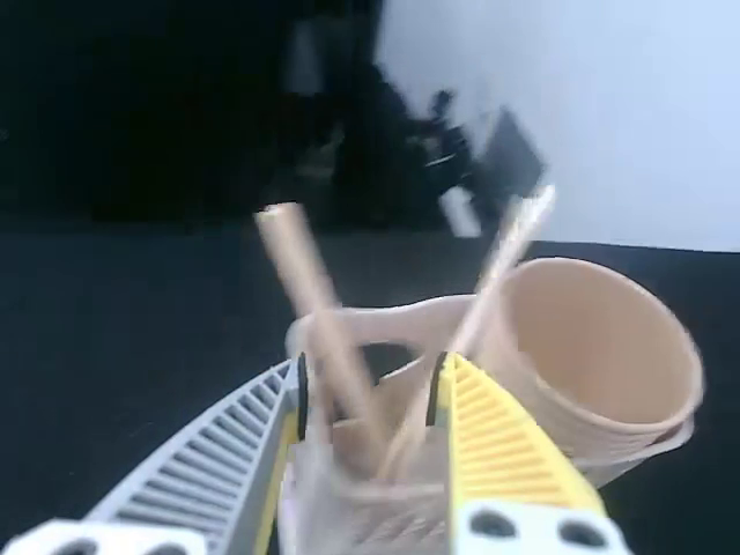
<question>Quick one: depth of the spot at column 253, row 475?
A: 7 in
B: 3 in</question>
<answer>B</answer>
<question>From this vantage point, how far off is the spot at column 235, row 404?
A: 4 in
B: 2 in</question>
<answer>A</answer>
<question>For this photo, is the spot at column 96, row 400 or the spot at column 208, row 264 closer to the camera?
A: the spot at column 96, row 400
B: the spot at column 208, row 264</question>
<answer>A</answer>
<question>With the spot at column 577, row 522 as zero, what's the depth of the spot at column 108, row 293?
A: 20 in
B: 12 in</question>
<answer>B</answer>
